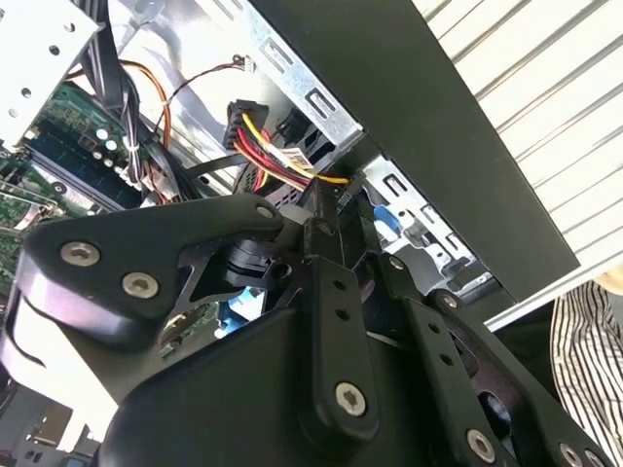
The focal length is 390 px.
ok so the spot at (35, 26) and the spot at (270, 398), which one is further away from the camera in this shot The spot at (35, 26).
How far does the spot at (64, 336) lie from the point of view of this shot? Measure in cm. 6.3 centimetres.
What's the depth to the spot at (412, 451)? Measure in cm. 6.7 centimetres.
Estimate the real-world distance between the spot at (35, 26) and the spot at (373, 174). Measure in cm. 12.6 centimetres.
Which is further off, the spot at (237, 375) or the spot at (373, 174)? The spot at (373, 174).
How far would I have to move to get from the spot at (78, 102) to the spot at (64, 336) in a straight line? Measure in cm. 27.3 centimetres.
Tell me the distance from the viewpoint to the spot at (78, 102). Measure in cm. 27.7 centimetres.
From the spot at (270, 398), how far is the spot at (237, 375)? Measure in cm. 0.7 centimetres.
